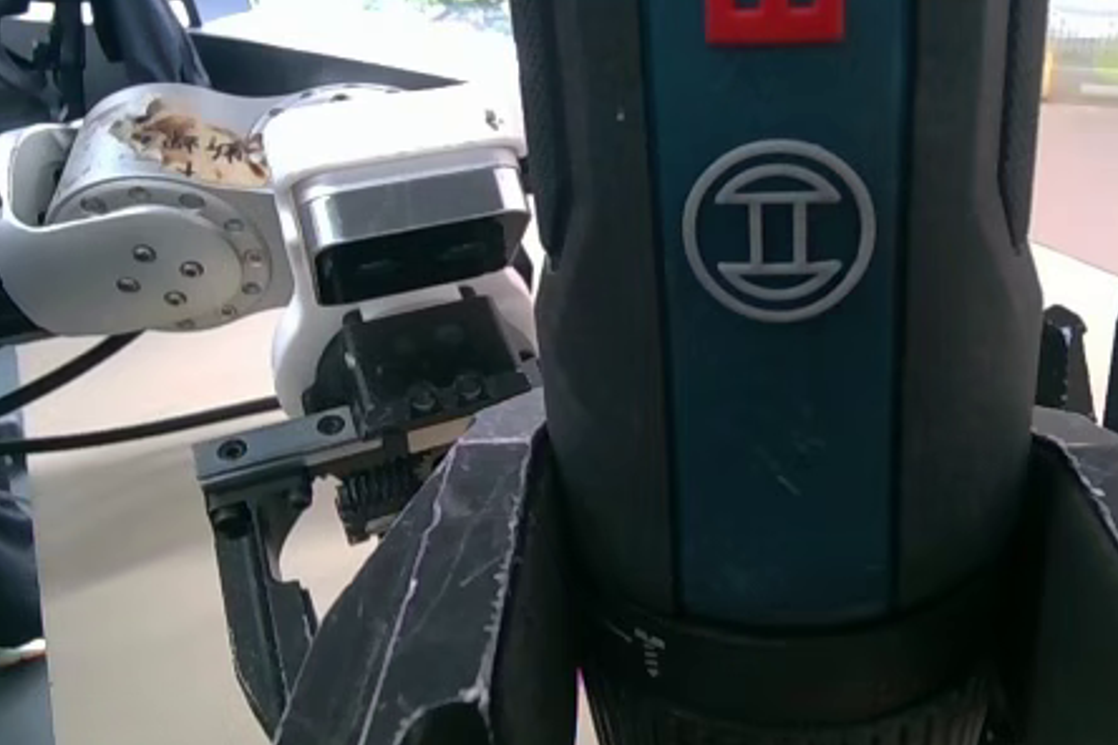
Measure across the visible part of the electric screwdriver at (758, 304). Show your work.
Physical span: about 3.5 cm
Endpoints: (537, 304), (1038, 304)
Span in the image = 1038 - 537 = 501 px
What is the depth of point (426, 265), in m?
0.200
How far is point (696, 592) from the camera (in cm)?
7.0
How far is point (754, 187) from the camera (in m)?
0.061
